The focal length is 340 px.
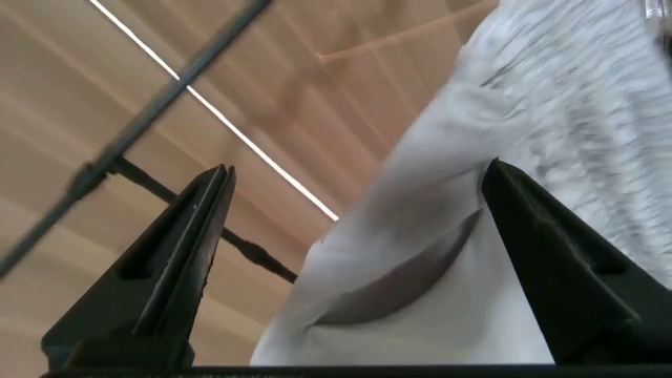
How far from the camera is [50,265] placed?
77.4 centimetres

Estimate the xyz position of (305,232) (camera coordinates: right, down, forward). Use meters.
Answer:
(-0.094, 0.132, 1.074)

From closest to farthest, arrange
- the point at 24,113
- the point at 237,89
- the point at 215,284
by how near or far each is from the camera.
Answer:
the point at 24,113
the point at 237,89
the point at 215,284

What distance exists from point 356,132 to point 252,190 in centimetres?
33.0

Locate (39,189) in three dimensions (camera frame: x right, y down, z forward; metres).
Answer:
(-0.583, -0.002, 0.668)

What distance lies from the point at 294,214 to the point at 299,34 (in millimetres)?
489

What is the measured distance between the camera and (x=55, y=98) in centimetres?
62.7

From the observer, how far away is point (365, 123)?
975 millimetres

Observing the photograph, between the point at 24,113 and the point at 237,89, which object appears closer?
the point at 24,113

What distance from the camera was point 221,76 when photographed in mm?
757

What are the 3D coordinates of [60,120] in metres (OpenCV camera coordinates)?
(-0.518, -0.132, 0.639)

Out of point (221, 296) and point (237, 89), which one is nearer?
point (237, 89)

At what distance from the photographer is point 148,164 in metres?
0.777

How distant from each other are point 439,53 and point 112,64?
0.817 m

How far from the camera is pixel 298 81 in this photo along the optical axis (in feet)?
2.756

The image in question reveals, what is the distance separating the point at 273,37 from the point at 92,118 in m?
0.406

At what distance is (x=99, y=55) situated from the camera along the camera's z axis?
0.655 m

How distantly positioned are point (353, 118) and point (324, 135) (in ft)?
0.308

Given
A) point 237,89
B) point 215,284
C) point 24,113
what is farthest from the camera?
point 215,284

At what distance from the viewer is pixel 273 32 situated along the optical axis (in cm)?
76.1

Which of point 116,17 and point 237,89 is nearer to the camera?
point 116,17

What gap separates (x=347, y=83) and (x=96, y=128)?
57.5cm

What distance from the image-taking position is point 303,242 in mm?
1102
